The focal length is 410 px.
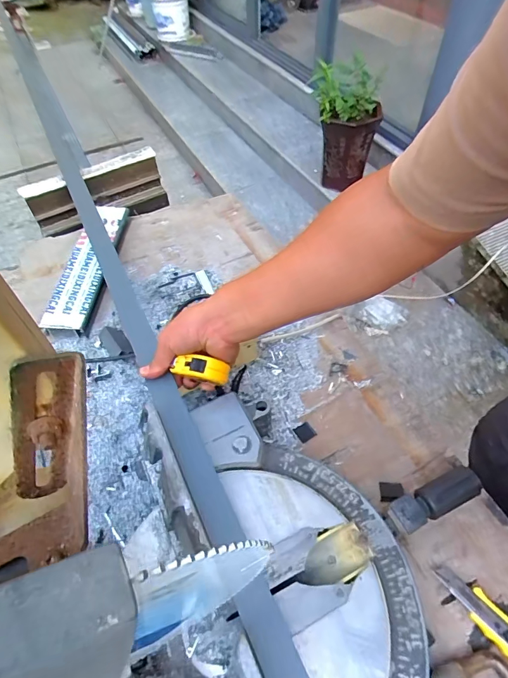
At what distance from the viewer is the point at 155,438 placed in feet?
1.52

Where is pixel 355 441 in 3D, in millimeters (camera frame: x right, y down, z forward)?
(149, 151, 593)

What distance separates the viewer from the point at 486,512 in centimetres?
52.7

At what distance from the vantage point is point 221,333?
495mm

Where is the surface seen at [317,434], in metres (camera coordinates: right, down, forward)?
(0.094, 0.142, 0.605)

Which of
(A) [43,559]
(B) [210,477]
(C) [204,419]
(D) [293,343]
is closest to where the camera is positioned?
(A) [43,559]

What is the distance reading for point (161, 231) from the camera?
90.0cm

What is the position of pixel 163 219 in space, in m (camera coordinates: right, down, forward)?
(-0.209, -0.275, 0.934)

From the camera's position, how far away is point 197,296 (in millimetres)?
764

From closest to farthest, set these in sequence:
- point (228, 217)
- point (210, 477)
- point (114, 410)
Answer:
point (210, 477)
point (114, 410)
point (228, 217)

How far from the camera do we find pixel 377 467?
1.878 feet

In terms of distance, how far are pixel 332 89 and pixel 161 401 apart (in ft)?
4.62

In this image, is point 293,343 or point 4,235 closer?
point 293,343

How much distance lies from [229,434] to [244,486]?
0.07 metres

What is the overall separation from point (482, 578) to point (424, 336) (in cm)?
118.3

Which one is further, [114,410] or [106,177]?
[106,177]

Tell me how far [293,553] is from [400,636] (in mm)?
130

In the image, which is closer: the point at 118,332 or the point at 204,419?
the point at 204,419

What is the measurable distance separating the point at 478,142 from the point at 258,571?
435 millimetres

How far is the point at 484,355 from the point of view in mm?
1513

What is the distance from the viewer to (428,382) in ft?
4.74

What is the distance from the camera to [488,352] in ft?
5.02

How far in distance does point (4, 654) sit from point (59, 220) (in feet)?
3.29
